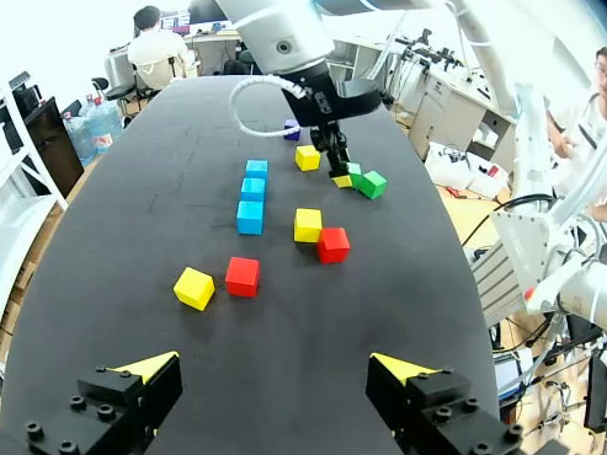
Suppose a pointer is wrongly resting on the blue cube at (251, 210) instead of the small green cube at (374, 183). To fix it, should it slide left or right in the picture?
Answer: right
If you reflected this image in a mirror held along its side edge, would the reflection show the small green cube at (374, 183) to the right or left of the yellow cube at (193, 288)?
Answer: left
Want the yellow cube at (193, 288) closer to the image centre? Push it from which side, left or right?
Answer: left
